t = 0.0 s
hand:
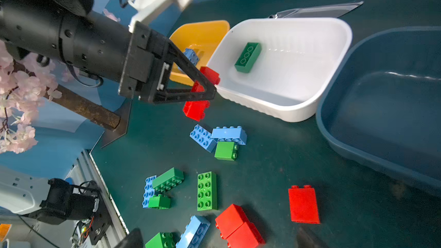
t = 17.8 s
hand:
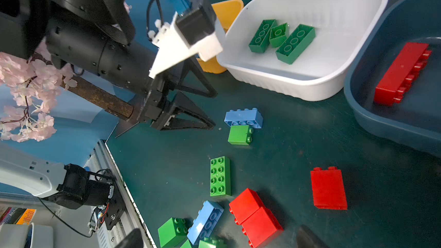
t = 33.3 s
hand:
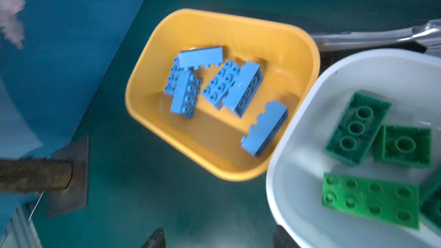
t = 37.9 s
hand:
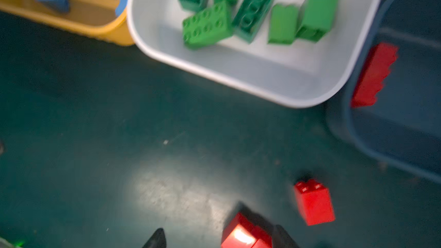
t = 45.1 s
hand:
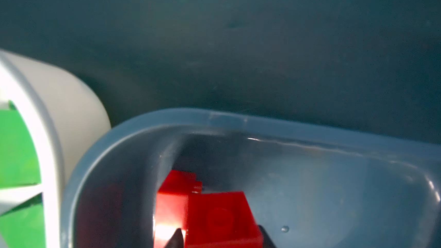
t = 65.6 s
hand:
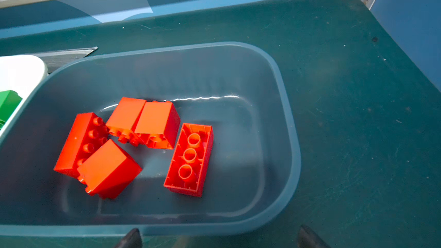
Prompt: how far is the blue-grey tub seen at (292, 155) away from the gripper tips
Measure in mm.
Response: 66 mm

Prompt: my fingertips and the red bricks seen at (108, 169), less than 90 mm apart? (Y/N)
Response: N

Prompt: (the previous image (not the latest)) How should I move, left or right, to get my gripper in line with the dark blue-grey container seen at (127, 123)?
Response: left

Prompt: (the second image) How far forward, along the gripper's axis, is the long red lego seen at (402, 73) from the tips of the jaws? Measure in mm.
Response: 143 mm

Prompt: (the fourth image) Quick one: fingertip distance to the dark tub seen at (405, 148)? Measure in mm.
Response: 279 mm

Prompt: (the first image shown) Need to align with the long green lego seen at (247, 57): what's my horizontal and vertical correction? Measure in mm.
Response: right 78 mm and up 61 mm

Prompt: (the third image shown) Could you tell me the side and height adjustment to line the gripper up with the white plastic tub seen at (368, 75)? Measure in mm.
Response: right 144 mm and up 63 mm

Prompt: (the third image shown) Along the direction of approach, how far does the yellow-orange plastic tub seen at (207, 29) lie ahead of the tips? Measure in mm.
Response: 233 mm

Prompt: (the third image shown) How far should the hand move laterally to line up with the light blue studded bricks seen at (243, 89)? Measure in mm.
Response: right 39 mm

